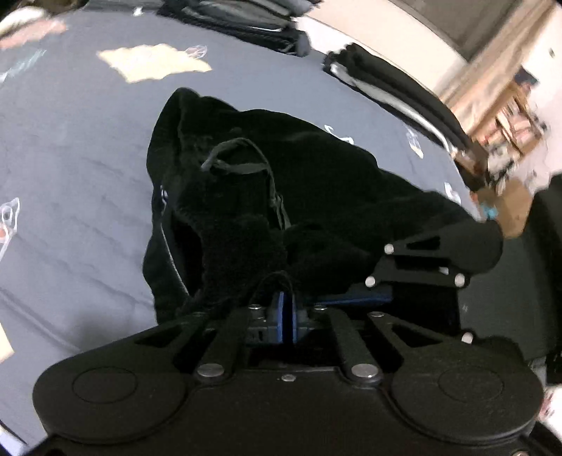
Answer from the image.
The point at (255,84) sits 45.9 cm from the camera.
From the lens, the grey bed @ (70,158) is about 20.6 cm away.
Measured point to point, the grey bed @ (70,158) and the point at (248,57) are 50.5 cm apart.
